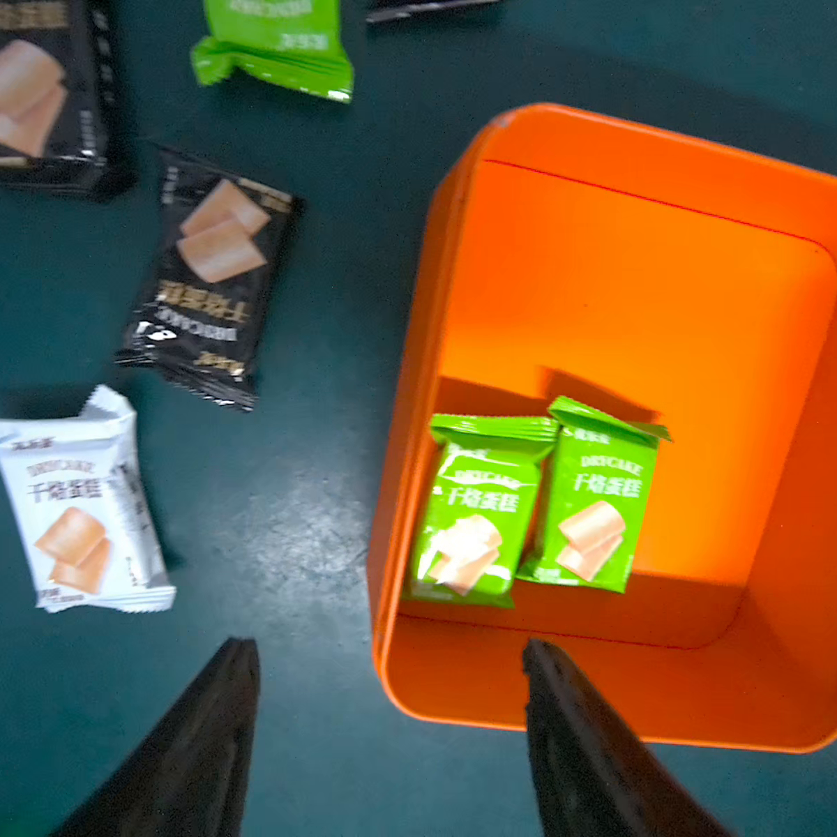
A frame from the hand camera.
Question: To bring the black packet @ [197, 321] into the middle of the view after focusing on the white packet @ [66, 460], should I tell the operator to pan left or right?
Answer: Right.

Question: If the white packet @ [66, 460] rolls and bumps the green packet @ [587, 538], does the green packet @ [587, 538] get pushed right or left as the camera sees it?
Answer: Right.

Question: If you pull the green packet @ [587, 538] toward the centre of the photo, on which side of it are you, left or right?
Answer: Left.

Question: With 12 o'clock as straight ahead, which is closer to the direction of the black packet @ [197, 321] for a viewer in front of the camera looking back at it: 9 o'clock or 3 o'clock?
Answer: 3 o'clock.

